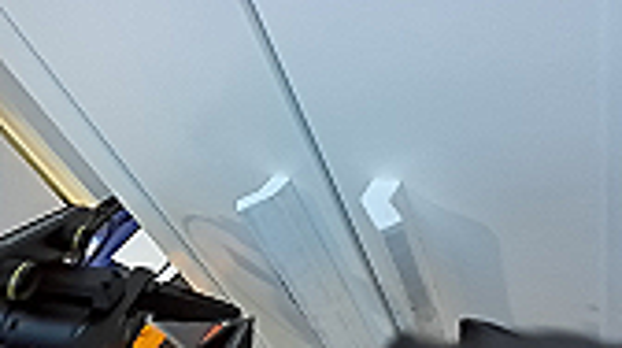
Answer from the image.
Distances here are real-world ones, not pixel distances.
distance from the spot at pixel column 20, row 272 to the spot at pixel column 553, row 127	0.299 meters
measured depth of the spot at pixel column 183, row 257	0.448 meters
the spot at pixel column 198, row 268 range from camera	0.439 meters
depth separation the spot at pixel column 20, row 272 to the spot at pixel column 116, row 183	0.193 meters
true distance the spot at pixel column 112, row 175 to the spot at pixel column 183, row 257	0.141 meters
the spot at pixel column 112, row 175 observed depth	0.400 meters
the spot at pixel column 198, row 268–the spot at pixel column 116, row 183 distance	0.152 meters
